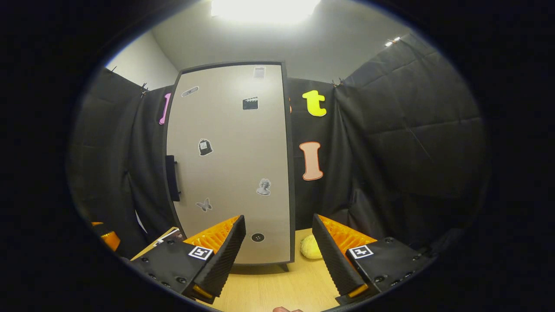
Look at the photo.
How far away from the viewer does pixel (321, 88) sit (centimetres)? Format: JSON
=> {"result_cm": 111.9}
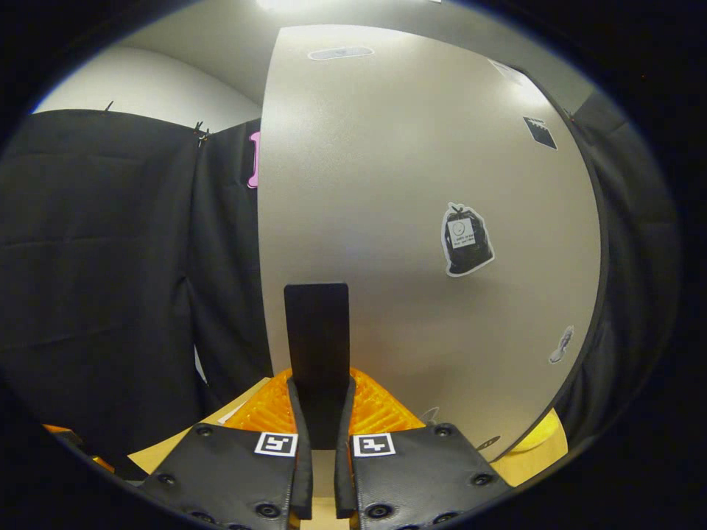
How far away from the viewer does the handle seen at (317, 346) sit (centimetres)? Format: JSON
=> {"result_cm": 10.4}
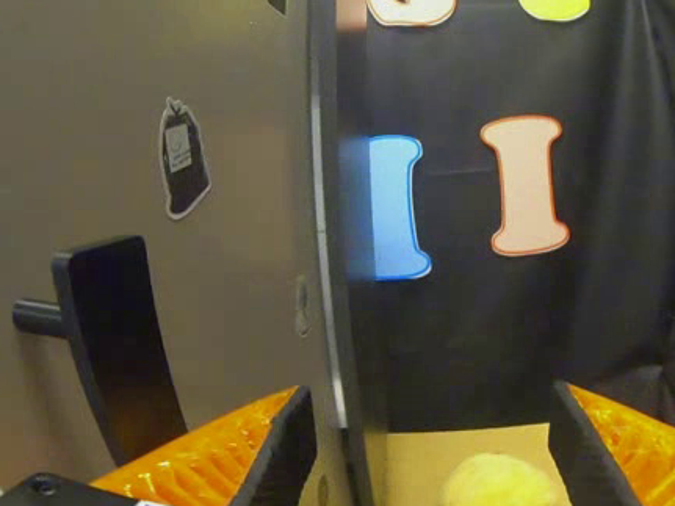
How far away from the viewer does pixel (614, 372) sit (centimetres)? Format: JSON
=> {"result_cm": 92.2}
